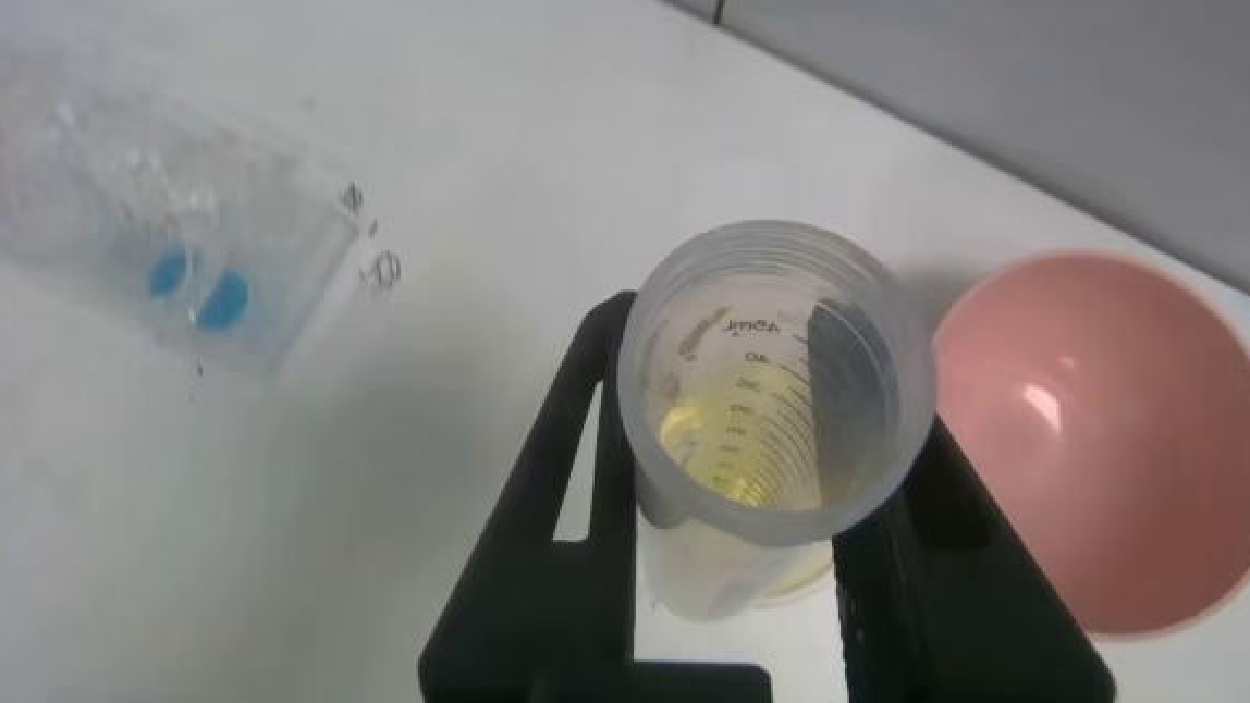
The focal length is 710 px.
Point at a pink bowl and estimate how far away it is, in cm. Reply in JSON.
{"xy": [1105, 403], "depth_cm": 32.1}
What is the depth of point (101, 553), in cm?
29.8
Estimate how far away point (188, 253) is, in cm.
32.0
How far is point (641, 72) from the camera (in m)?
0.356
